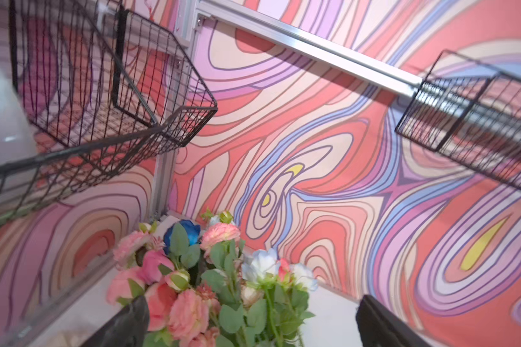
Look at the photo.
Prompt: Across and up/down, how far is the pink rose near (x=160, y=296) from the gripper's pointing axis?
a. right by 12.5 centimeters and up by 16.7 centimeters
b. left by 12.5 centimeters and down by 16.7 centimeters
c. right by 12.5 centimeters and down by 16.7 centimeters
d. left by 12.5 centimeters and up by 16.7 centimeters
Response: b

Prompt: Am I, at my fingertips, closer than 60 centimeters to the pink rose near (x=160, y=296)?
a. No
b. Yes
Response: b

